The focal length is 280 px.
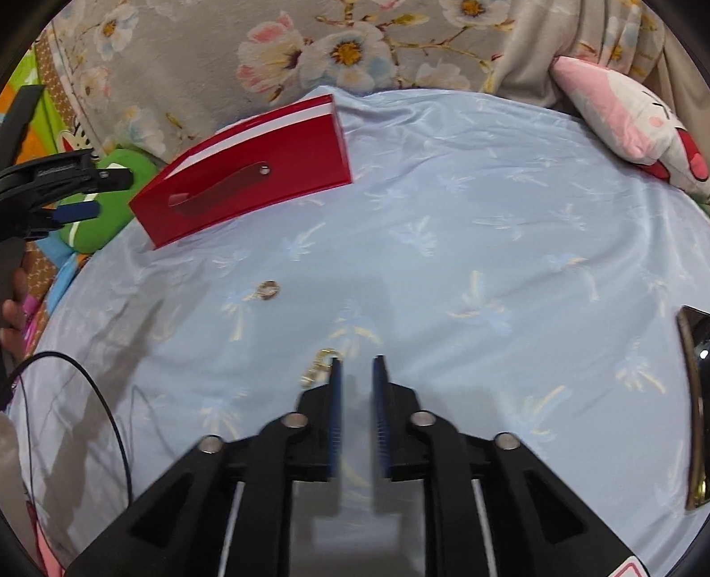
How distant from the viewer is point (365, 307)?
18.5cm

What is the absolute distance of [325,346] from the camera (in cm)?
17.0

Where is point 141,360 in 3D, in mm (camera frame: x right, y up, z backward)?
(-199, -65, -195)

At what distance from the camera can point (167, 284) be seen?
269 millimetres

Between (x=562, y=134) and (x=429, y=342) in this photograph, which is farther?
(x=562, y=134)

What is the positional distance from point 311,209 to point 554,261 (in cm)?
24.5

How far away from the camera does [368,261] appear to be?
21.6 cm

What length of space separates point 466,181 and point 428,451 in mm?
286

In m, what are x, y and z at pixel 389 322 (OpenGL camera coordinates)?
(0.022, -0.021, -0.172)

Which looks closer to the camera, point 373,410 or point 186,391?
point 373,410

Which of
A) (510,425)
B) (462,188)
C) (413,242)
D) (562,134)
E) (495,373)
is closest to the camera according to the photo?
(510,425)

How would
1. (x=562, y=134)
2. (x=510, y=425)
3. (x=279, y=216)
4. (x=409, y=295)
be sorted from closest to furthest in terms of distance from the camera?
(x=510, y=425), (x=409, y=295), (x=279, y=216), (x=562, y=134)

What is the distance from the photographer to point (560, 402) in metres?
0.109

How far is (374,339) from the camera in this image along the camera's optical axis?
16.5cm

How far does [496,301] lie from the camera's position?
0.536ft

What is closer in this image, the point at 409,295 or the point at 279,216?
the point at 409,295

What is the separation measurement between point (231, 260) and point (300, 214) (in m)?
0.090

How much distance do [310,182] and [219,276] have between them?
160mm

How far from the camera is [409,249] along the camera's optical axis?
0.215 m

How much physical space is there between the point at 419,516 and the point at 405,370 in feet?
0.263

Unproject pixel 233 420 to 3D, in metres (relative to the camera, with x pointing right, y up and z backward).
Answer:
(-0.075, -0.080, -0.144)

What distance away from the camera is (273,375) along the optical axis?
163 millimetres

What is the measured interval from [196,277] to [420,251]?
0.226 meters
